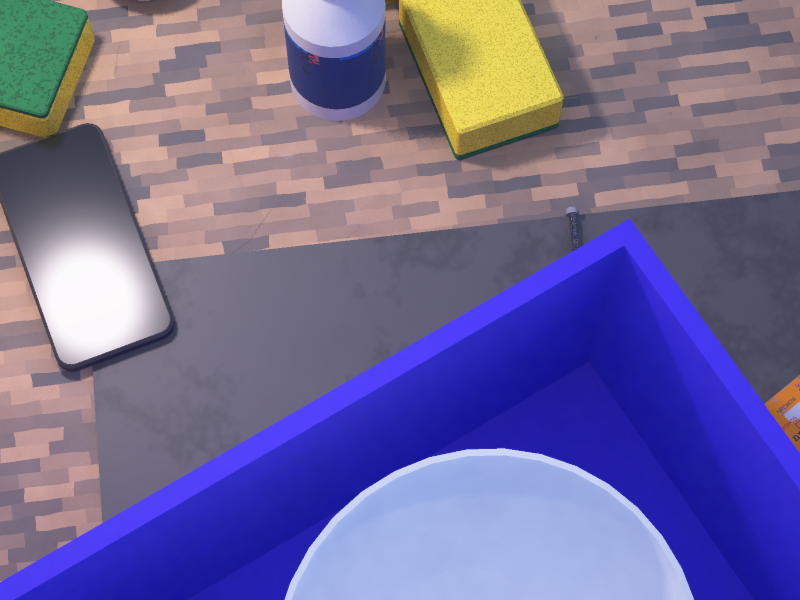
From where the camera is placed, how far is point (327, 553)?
0.822 m

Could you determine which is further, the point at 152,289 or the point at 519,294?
the point at 152,289

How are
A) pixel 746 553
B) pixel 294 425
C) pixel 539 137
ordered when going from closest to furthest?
pixel 294 425, pixel 746 553, pixel 539 137

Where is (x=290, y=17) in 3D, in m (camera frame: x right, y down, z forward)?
(-0.061, -0.158, 1.000)

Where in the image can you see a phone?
(82, 248)

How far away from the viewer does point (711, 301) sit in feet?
3.398

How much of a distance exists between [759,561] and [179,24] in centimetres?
47.8

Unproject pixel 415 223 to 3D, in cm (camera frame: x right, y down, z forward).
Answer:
(0.9, -4.5, 105.6)

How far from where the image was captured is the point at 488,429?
3.293 feet

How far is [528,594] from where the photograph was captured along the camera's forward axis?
868mm

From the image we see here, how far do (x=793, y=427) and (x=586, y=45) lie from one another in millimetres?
277

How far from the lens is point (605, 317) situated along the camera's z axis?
3.111 feet

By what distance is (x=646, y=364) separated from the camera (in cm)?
92.7

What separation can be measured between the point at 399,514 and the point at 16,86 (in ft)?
1.248

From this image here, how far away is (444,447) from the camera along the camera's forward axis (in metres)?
1.000

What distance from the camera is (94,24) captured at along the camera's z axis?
110.4 centimetres

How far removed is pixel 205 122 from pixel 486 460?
0.353 m

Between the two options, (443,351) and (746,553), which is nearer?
(443,351)
